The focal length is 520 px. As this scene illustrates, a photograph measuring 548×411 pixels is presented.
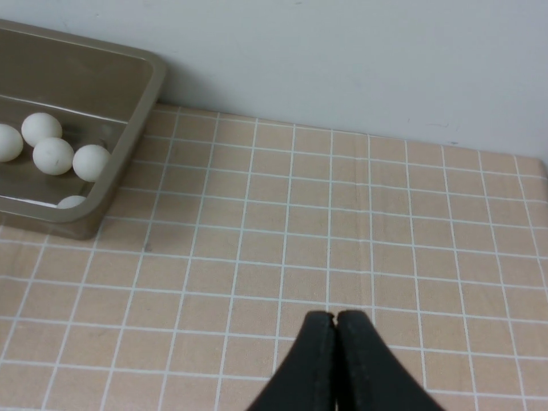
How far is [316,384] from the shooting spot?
83 mm

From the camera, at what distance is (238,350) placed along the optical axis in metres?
0.49

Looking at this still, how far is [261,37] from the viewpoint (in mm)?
561

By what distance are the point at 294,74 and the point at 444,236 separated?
0.825 ft

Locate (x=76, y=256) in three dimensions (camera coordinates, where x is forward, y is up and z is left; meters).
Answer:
(0.535, -0.051, 0.195)

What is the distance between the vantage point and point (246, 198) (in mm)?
587

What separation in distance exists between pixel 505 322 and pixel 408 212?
6.21 inches

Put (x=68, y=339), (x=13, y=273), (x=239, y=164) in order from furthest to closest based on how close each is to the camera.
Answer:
(x=239, y=164)
(x=13, y=273)
(x=68, y=339)

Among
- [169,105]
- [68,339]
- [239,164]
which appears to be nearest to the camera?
[68,339]

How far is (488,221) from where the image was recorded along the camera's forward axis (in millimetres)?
587

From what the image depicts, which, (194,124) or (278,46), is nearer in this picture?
(278,46)

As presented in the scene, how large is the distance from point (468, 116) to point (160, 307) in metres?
0.41

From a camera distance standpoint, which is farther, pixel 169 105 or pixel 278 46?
pixel 169 105

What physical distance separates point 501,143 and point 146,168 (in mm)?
433

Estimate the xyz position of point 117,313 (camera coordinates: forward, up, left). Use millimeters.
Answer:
(503, -102, 147)

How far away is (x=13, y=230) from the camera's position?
0.55 meters

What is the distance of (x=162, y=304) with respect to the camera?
51.0cm

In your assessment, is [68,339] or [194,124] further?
[194,124]

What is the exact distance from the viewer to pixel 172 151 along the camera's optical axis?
0.62 m

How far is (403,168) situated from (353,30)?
0.586 feet

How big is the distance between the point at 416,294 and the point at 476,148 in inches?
9.21

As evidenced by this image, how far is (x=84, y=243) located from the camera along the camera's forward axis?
543 mm

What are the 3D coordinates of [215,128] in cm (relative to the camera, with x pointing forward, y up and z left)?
(64.3, 9.4, 7.1)
